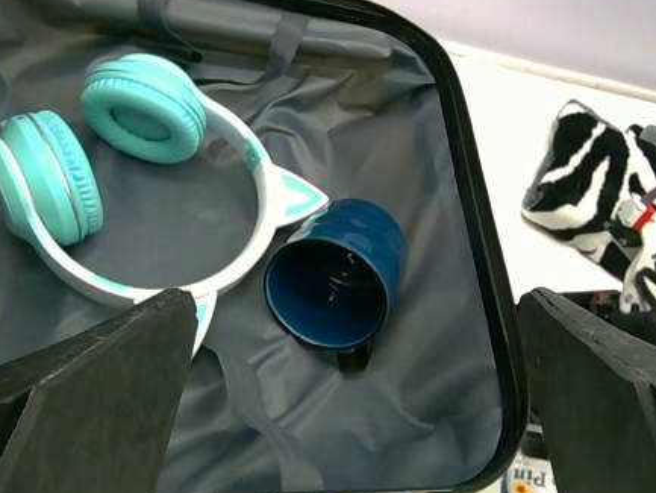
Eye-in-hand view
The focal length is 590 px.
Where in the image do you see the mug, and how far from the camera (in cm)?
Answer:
(335, 284), 47.6 cm
